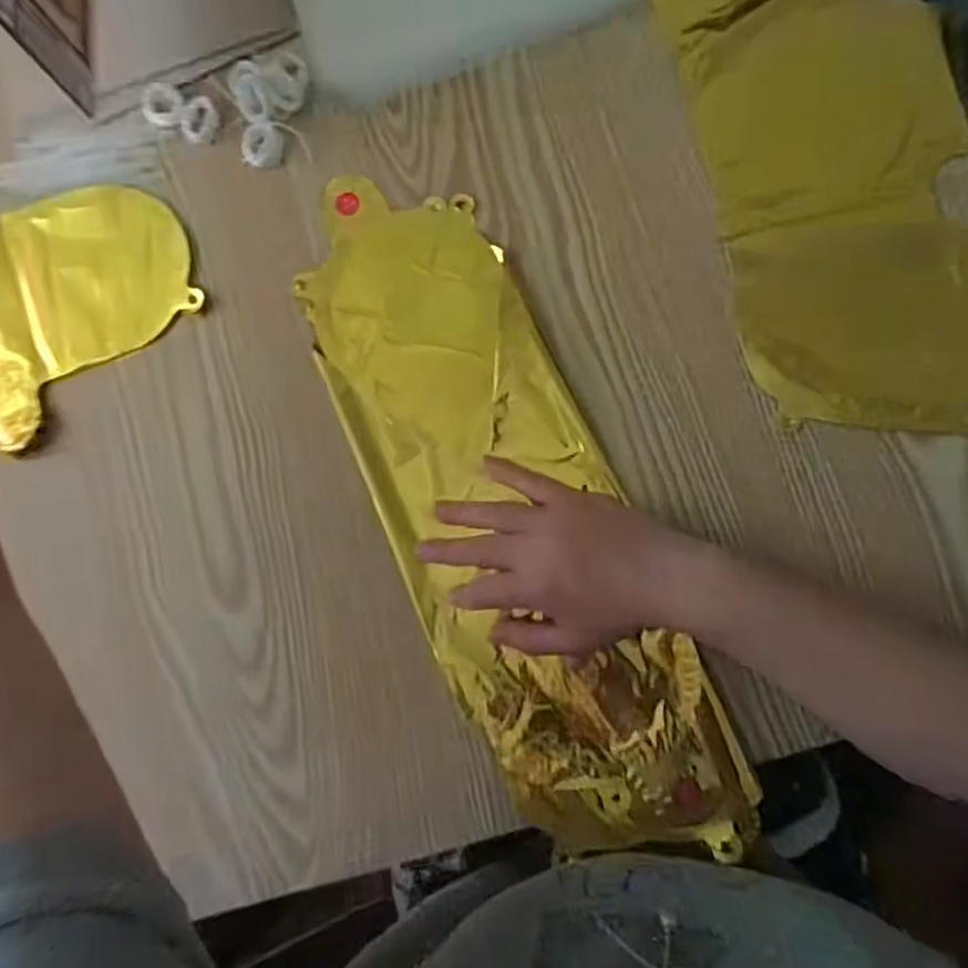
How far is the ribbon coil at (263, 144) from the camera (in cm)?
45.7
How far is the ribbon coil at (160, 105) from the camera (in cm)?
46.3
